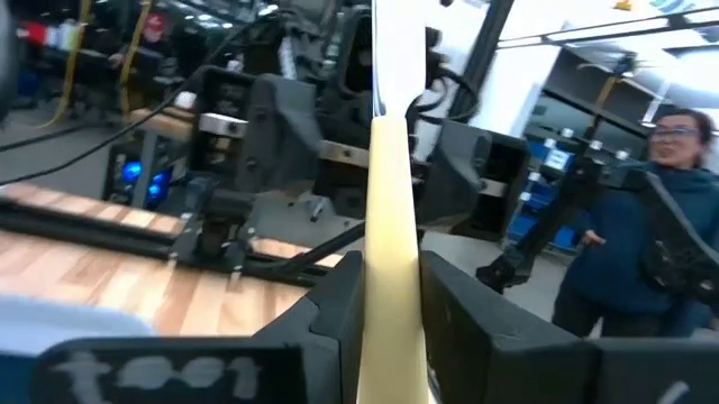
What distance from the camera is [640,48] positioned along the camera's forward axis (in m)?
4.237

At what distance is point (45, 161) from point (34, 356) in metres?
3.191

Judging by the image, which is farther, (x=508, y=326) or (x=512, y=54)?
(x=512, y=54)

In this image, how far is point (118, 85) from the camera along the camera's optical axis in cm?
372.0

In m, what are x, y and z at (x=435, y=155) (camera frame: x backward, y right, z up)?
(-0.174, 0.035, 0.024)

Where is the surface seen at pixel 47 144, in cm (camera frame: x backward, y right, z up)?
(-305.7, -266.8, 52.3)

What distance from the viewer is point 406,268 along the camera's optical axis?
0.335ft

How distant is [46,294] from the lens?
46.9 centimetres

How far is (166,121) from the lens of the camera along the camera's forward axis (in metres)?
1.776

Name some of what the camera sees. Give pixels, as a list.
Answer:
- person (616, 260)
- pale blade (396, 51)

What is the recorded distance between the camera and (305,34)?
17.45 inches

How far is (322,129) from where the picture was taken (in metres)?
0.202

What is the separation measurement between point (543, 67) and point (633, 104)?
1.575 meters

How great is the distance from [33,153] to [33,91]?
1554 mm

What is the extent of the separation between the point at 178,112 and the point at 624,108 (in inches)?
210.45

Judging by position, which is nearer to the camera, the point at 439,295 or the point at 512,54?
the point at 439,295

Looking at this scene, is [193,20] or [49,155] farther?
[193,20]

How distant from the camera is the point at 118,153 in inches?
92.16
